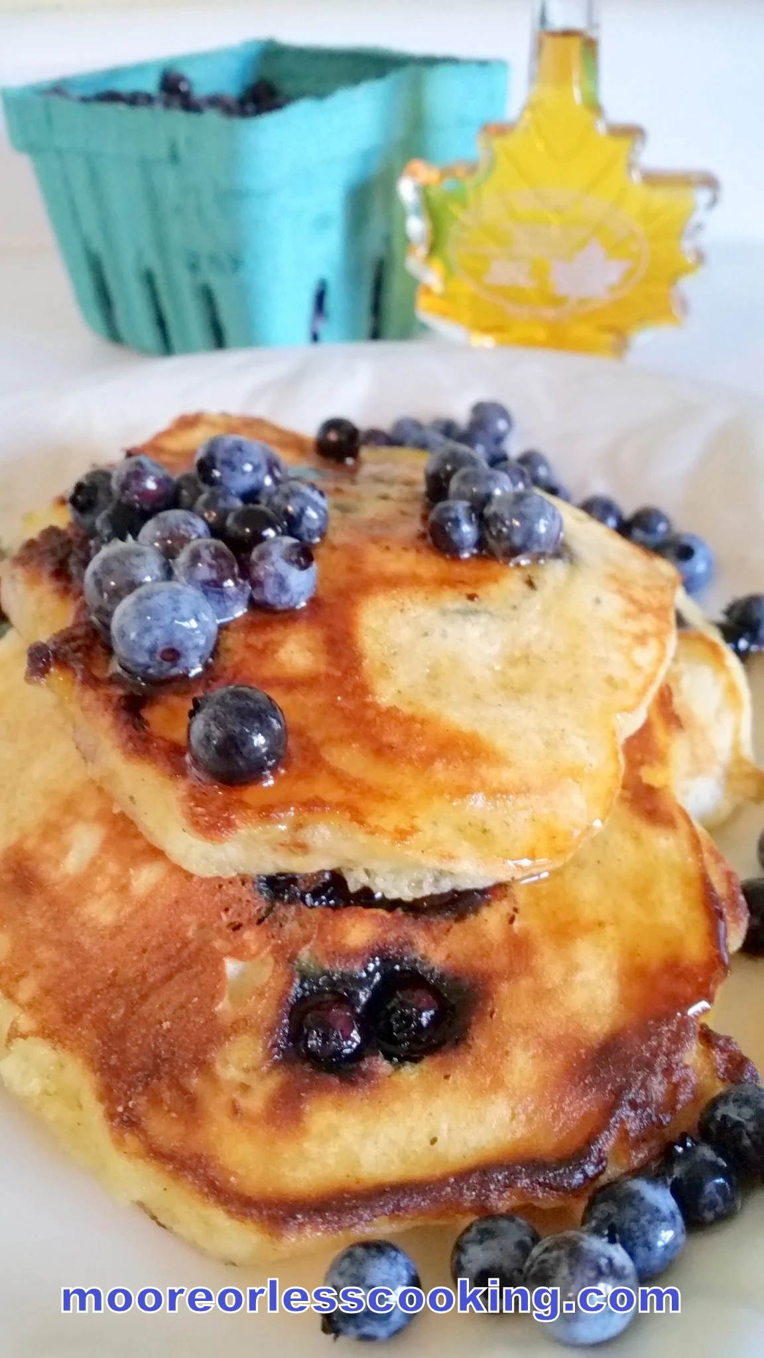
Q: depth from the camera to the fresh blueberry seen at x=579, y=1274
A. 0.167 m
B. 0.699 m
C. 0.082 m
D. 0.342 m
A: A.
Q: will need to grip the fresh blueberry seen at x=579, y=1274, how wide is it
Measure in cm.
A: 1.3 cm.
